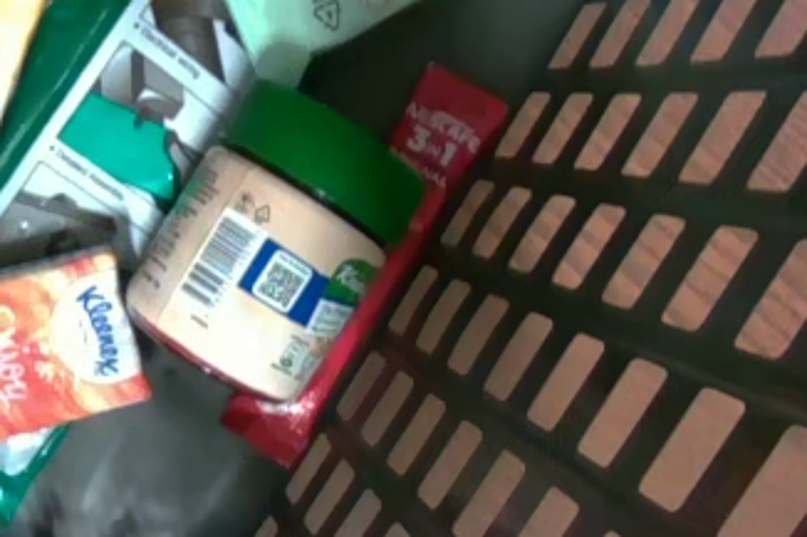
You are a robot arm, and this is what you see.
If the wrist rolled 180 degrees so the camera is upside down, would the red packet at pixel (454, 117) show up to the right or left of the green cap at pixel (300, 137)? left
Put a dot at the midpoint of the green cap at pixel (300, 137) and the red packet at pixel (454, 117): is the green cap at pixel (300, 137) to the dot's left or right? left
